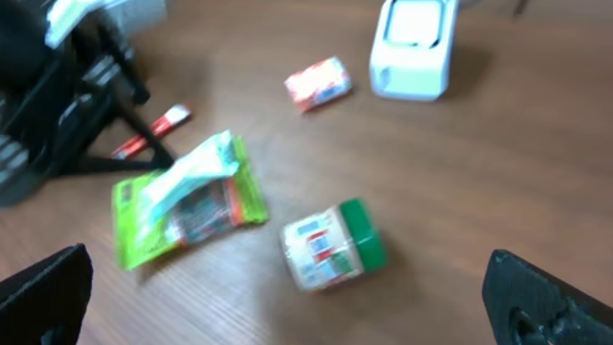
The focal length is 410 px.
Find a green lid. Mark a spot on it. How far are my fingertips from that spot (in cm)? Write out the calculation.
Where the fingertips would meet: at (287, 268), depth ≈ 9.5 cm
Green lid: at (363, 232), depth ≈ 35.6 cm
Forward = object depth − fingertip depth = 35.6 − 9.5 = 26.1 cm
Right of the fingertips ≈ 6.5 cm
Down from the fingertips ≈ 6.4 cm
Distance = √(forward² + right² + down²) = √(26.1² + 6.5² + 6.4²) = 27.6 cm
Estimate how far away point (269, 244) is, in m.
0.445
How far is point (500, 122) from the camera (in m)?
0.467
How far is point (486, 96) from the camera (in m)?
0.497
